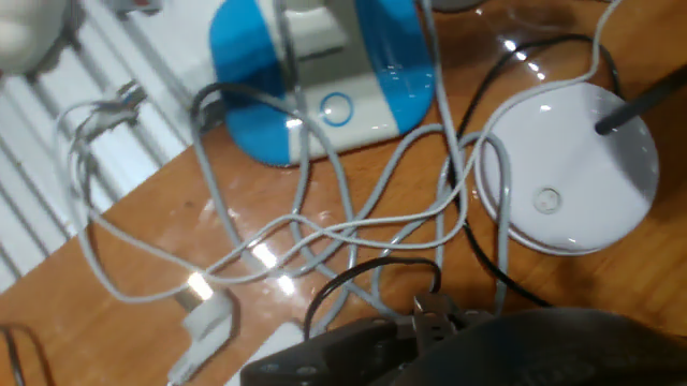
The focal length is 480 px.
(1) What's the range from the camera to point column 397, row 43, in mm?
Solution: 398 millimetres
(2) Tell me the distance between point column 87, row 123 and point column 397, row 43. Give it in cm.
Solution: 26.9 centimetres
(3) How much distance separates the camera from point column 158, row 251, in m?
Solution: 0.382 metres
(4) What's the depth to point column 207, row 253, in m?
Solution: 0.386 metres
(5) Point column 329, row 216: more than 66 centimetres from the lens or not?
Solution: no
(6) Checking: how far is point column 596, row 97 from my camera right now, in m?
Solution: 0.389 metres
